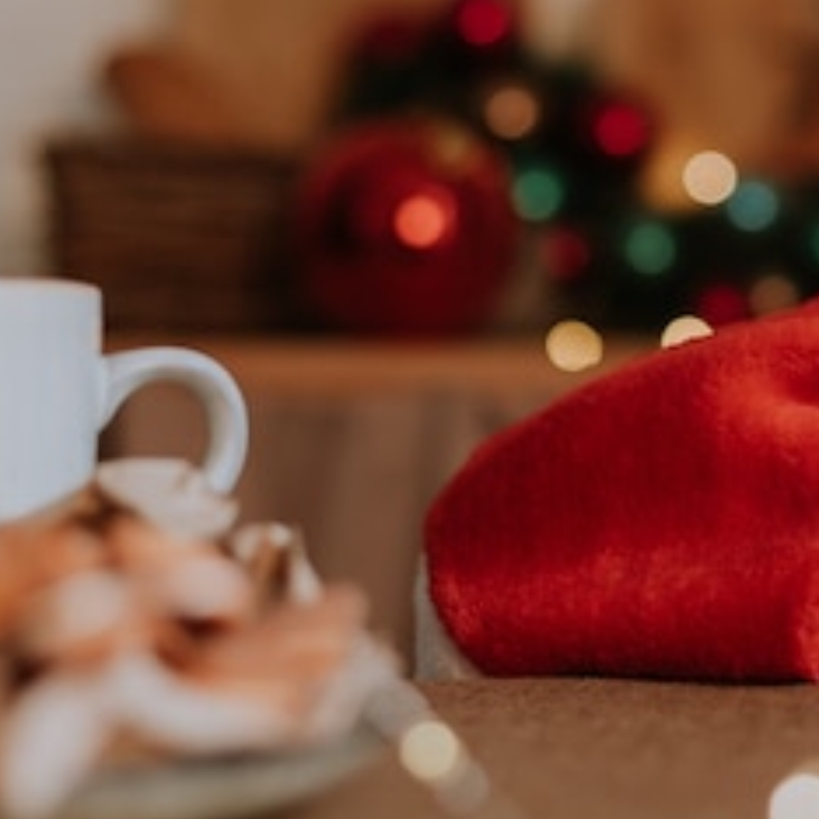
Width across the red ornament ball at (404, 229), please. [centimeters]
12 centimeters
depth from camera for the red ornament ball at (404, 229)
[centimeters]
202 centimeters
How long would a straight line from the red ornament ball at (404, 229) to the wicker basket at (176, 232) be? [centimeters]
14 centimeters
